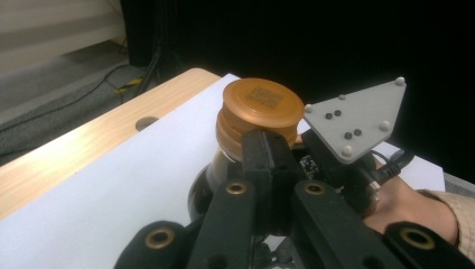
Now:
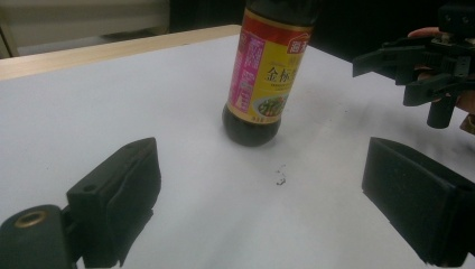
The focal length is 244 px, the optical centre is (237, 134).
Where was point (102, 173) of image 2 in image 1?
on the gripper
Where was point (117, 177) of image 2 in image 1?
on the gripper
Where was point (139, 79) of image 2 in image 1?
[90, 215]
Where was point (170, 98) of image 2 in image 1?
[128, 240]
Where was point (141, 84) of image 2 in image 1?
[94, 225]
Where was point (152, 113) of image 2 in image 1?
out of view
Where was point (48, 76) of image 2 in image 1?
out of view
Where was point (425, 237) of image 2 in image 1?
on the gripper
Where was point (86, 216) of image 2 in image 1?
on the gripper
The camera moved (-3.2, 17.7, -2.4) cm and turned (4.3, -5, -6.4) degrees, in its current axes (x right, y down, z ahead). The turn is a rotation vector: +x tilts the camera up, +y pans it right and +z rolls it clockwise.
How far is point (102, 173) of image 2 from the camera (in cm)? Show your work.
Match in image 1: it moves with the camera, so can't triangulate
Estimated depth: about 6.7 cm
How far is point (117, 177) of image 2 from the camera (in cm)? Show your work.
Match in image 1: it moves with the camera, so can't triangulate
Estimated depth: about 6.6 cm
